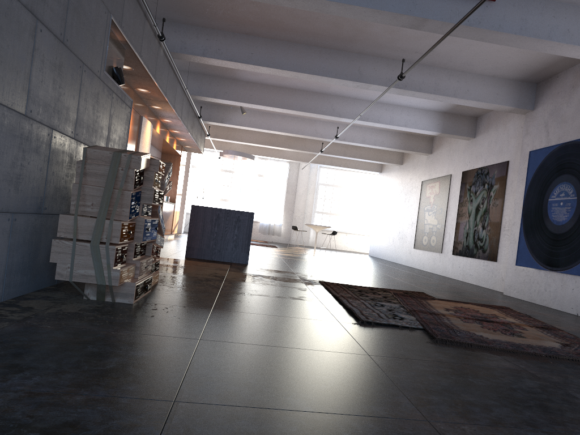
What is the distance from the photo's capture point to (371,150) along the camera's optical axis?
17.8 meters

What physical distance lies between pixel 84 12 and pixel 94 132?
116 cm

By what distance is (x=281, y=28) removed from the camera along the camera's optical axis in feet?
26.7

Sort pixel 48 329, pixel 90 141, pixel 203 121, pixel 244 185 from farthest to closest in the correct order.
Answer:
pixel 244 185, pixel 203 121, pixel 90 141, pixel 48 329

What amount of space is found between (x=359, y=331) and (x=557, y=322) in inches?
138

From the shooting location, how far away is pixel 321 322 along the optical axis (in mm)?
4304

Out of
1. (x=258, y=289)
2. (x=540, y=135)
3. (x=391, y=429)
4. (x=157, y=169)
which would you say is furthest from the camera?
(x=540, y=135)

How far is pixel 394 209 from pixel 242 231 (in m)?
10.0

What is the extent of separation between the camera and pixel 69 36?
4.18 meters

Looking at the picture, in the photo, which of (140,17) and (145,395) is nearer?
(145,395)

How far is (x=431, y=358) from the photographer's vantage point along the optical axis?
11.3 ft

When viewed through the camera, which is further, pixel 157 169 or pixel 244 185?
pixel 244 185

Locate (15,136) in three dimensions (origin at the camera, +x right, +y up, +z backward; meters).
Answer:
(-2.04, 0.63, -3.45)

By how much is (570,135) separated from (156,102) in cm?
707

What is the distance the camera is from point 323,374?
2740mm

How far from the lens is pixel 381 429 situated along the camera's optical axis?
6.72 ft

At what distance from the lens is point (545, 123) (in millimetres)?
8857

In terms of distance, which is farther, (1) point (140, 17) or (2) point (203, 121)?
(2) point (203, 121)

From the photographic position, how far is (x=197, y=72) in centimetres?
1128

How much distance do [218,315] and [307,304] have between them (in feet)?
4.52

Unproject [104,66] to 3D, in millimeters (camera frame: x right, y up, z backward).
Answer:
(-2126, 1663, -5152)

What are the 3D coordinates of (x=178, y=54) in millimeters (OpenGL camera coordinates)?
(-2262, 2969, -8540)

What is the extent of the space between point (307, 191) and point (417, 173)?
7.83 m
